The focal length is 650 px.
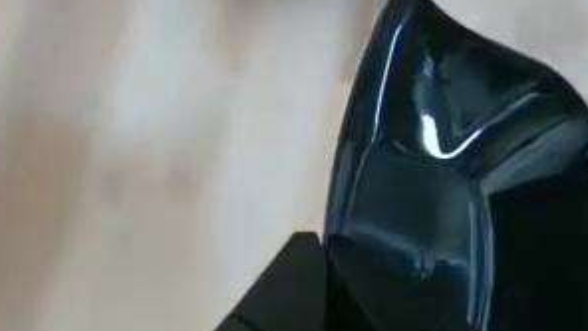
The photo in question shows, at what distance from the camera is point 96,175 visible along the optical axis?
22.7 cm

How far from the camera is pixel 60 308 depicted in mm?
220

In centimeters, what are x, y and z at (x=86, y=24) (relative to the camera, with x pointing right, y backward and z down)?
(-7.4, -22.6, -5.0)

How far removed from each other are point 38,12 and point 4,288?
94mm

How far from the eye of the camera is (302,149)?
27.5 cm

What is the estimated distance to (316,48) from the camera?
0.279 metres

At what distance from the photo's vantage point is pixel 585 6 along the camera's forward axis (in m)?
0.382

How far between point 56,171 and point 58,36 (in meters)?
0.047

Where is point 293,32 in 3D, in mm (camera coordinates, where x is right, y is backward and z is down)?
(-1, -273, -57)

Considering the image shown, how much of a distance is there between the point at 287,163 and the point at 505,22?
0.156 meters

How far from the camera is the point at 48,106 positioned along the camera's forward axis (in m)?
0.218

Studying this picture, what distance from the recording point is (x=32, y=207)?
0.215 m

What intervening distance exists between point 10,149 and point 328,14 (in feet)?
0.477

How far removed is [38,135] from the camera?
21.6 centimetres

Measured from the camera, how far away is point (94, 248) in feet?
0.742

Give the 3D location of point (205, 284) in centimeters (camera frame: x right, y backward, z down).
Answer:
(-3.5, -24.9, 4.6)

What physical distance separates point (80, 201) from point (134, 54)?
5.7 centimetres
